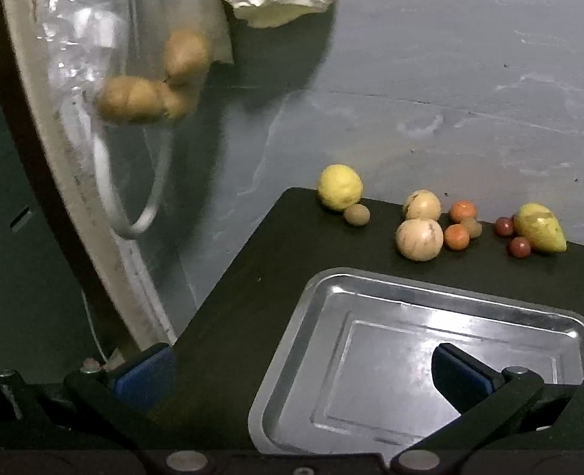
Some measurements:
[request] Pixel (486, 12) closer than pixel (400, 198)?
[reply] yes
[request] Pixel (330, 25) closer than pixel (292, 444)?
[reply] no
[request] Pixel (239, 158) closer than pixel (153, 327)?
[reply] yes
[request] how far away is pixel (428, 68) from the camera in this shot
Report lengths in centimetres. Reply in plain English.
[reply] Its depth is about 37.0 cm.
